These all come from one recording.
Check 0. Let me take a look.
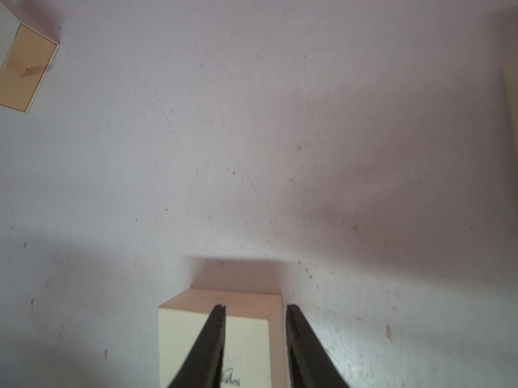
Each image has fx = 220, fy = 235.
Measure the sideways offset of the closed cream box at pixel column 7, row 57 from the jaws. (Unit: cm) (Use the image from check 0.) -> left: 26.5
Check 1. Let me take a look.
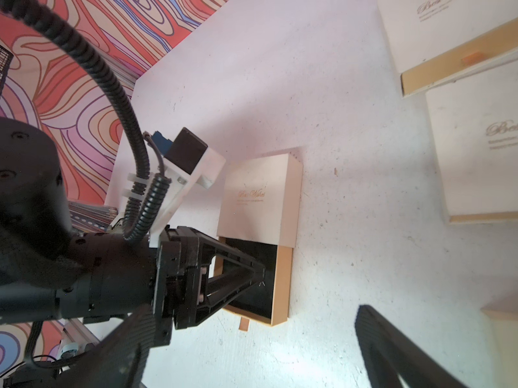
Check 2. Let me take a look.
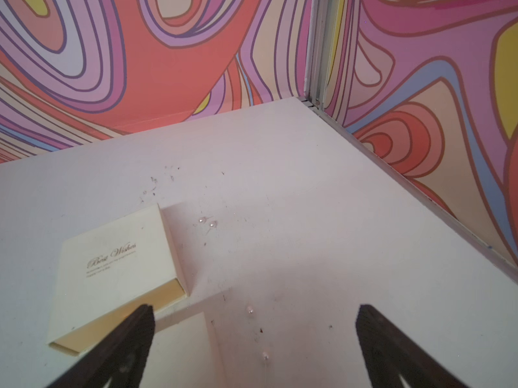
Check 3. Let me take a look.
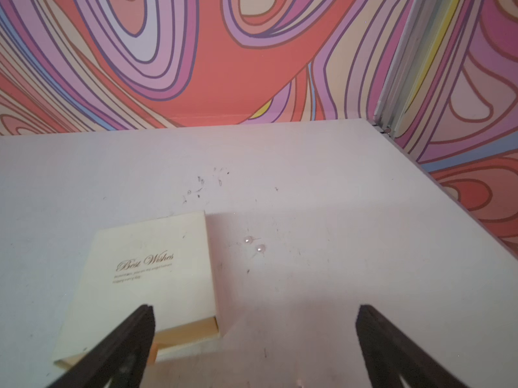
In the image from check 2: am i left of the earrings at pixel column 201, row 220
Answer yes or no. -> no
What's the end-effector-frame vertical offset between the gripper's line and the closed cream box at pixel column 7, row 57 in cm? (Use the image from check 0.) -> up: 10.6
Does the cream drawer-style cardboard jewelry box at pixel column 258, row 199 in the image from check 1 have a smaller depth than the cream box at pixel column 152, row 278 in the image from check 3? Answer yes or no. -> no
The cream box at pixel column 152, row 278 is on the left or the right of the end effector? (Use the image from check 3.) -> left
